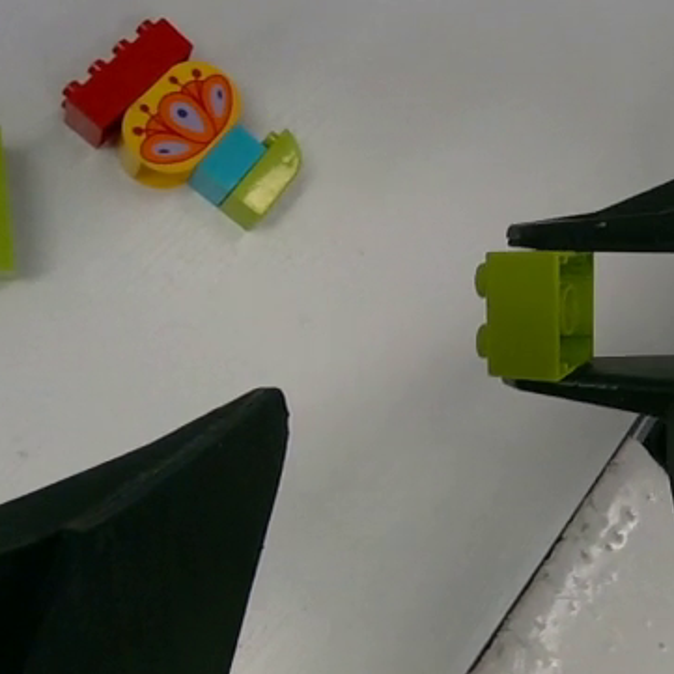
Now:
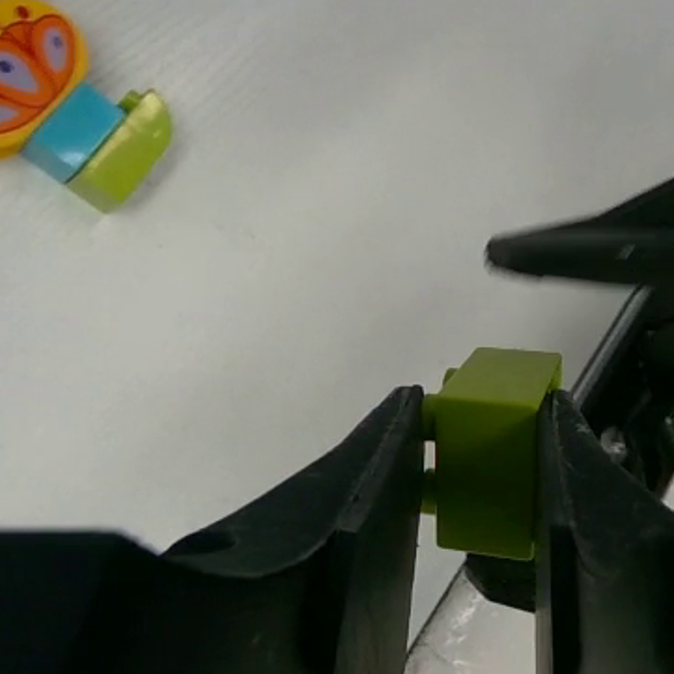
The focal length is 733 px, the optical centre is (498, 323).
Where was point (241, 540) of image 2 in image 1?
on the gripper
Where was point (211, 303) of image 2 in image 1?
[328, 307]
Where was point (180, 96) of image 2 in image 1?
[310, 136]
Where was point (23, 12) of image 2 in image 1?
[197, 73]
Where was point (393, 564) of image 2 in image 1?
on the gripper
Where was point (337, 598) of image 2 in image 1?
on the gripper
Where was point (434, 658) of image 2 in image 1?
[518, 644]
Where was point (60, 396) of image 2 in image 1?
[207, 377]
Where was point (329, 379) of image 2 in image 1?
[424, 379]
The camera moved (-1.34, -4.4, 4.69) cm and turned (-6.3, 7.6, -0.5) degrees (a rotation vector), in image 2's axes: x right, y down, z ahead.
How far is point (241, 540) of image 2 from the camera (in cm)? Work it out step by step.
Same point in image 1: it moves with the camera, so can't triangulate
Depth by eye ≈ 7.4 cm
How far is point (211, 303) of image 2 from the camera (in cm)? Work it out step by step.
Same point in image 1: (328, 307)
Lens distortion: small
Without the rotation = (328, 307) rotated by (6.3, -7.6, 0.5) degrees = (220, 221)
Shift in y = 221 - 303 = -82 px
Pixels from centre = 221 - 323 = -102 px
Depth = (focal length * move down - pixels from centre * move ahead) / shift = (733 * (-4.4) - (-102) * 4.69) / (-82) = (-3225.2 - (-478.38)) / (-82) = -2746.82 / (-82) = 33.5 cm
